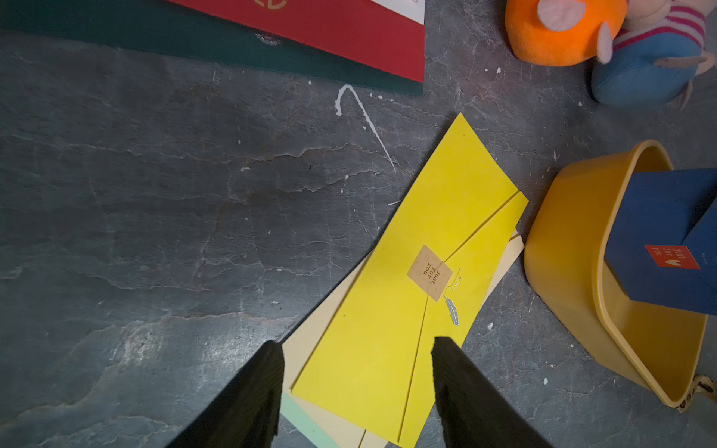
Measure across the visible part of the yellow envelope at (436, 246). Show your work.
True size ~ 22.6 cm
Opposite edges: (351, 421), (485, 148)
Apparent size = sqrt((485 - 351)**2 + (421 - 148)**2) = 304 px
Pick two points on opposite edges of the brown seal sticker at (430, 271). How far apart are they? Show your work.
True size ~ 2.7 cm
Opposite edges: (418, 286), (441, 261)
Apparent size = sqrt((441 - 418)**2 + (286 - 261)**2) = 34 px
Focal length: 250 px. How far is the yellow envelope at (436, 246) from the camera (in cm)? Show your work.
Depth = focal length * true size / apparent size = 250 * 22.6 / 304 = 18.6 cm
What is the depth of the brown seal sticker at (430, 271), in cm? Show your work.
Depth = focal length * true size / apparent size = 250 * 2.7 / 34 = 19.9 cm
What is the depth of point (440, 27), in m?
0.201
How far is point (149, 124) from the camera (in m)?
0.126
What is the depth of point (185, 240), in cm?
13.3
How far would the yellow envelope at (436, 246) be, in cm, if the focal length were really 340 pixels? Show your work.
Depth = focal length * true size / apparent size = 340 * 22.6 / 304 = 25.3 cm
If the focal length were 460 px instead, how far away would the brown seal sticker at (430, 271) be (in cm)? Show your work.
Depth = focal length * true size / apparent size = 460 * 2.7 / 34 = 36.5 cm
